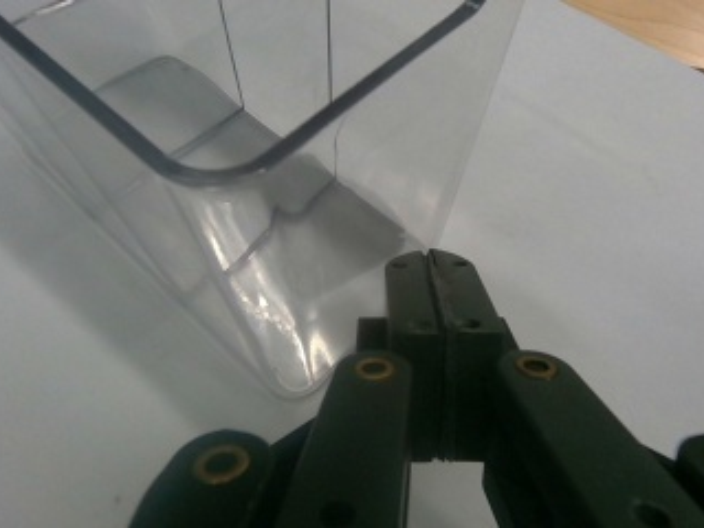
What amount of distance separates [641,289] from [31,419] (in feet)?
0.542

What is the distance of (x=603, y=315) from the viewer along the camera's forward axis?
133 mm

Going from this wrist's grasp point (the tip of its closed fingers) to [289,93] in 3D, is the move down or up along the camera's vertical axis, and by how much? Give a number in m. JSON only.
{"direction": "up", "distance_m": 0.070}

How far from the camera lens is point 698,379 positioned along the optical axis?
0.124 m

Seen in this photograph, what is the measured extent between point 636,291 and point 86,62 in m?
0.199

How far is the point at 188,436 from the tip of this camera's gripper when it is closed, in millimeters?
64

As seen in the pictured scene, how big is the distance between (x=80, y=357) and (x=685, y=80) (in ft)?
0.759

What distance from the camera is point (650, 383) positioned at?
123 millimetres

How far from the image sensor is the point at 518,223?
147mm

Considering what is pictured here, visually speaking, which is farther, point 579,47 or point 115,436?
point 579,47

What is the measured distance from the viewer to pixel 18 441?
0.374ft

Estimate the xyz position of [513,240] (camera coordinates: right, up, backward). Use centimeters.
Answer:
(5.0, 0.7, -14.4)

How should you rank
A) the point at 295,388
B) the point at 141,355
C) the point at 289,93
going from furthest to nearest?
the point at 289,93
the point at 141,355
the point at 295,388

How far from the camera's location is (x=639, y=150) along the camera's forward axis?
16.4cm

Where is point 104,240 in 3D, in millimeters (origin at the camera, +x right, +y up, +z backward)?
(-66, 6, -131)

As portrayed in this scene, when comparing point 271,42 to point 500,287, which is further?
point 271,42

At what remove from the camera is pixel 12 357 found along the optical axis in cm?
12.3

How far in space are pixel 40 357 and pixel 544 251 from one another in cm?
14.0

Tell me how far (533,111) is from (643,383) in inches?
4.01

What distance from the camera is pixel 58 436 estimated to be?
0.376 ft

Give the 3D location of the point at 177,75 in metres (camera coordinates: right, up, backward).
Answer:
(-0.065, 0.070, -0.181)

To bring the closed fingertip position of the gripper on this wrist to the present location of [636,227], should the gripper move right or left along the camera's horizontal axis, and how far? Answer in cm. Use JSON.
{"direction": "right", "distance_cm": 7.6}

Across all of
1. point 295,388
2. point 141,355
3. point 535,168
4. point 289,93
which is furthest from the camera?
point 289,93

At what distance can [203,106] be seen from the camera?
17.5 centimetres

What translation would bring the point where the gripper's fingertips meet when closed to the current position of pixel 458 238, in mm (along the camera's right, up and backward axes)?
(16, 14, -30)

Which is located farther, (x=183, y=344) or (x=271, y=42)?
(x=271, y=42)
